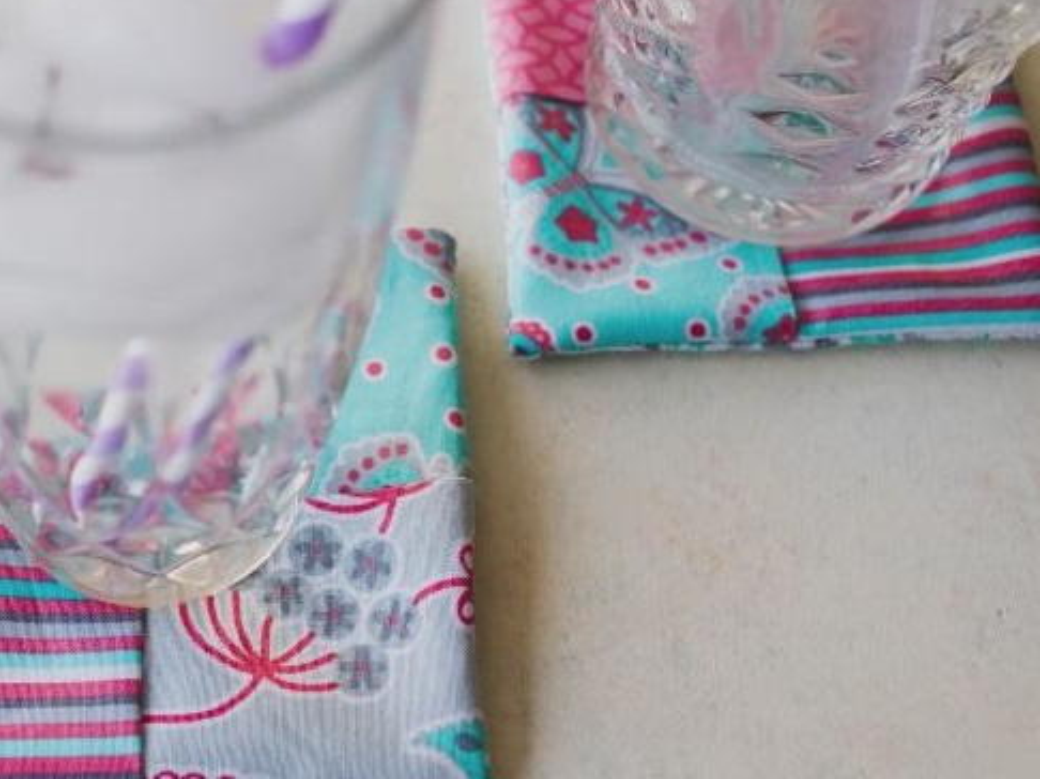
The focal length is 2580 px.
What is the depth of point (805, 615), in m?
0.47
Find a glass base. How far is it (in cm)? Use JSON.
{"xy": [163, 583], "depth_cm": 45.0}
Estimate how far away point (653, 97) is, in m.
0.51
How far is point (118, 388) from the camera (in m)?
0.39
